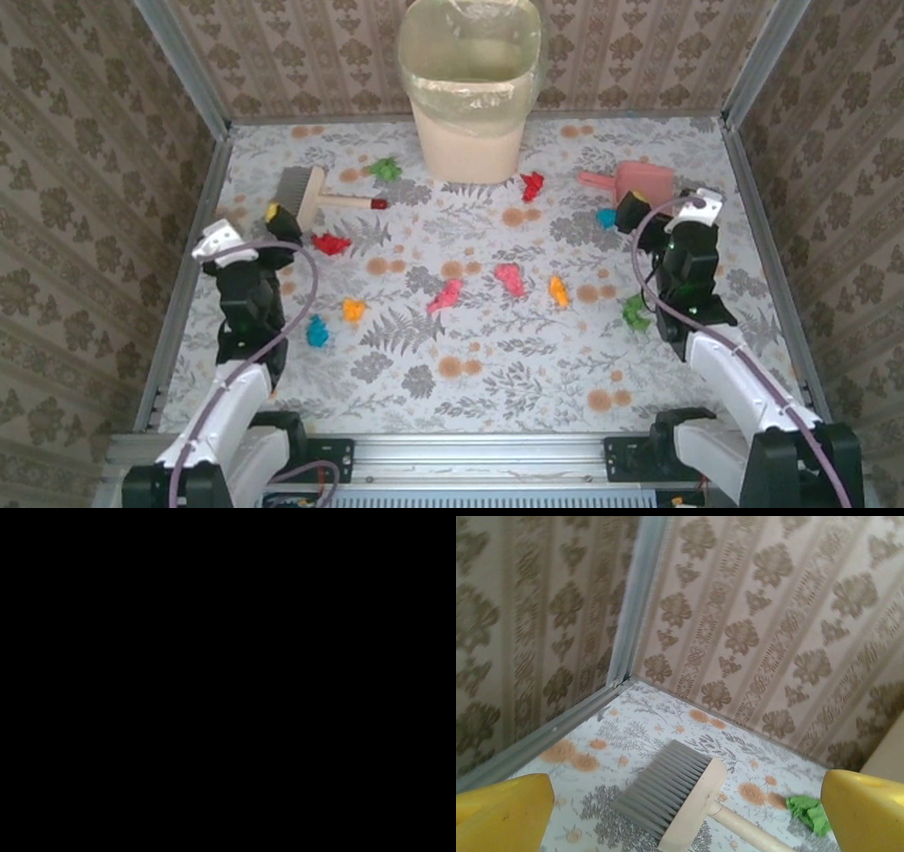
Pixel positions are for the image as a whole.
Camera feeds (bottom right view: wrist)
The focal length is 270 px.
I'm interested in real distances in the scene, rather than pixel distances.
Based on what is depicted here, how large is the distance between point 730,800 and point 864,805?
1.090ft

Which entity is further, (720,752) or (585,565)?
(720,752)

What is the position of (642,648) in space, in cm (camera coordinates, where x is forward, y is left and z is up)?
(60.5, 8.8, 7.9)

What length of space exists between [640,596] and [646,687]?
184mm

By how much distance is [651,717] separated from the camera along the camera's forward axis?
48.6 cm

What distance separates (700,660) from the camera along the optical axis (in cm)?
57.1

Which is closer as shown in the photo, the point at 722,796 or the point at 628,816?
the point at 628,816

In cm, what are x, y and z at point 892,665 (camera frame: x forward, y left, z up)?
(46.0, -35.9, 3.2)

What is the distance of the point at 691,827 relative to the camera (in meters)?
0.301

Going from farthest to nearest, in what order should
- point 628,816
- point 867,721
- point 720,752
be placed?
point 867,721
point 720,752
point 628,816

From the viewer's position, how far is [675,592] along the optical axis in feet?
1.765

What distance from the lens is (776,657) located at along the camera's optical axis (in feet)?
1.702

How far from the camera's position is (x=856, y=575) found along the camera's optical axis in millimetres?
434

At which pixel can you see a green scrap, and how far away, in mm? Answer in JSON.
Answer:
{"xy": [810, 812], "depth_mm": 372}

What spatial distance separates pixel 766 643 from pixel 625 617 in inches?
11.06

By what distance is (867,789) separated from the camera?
0.246 ft

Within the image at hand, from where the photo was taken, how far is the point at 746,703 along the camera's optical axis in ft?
1.877

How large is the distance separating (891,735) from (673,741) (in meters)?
0.335
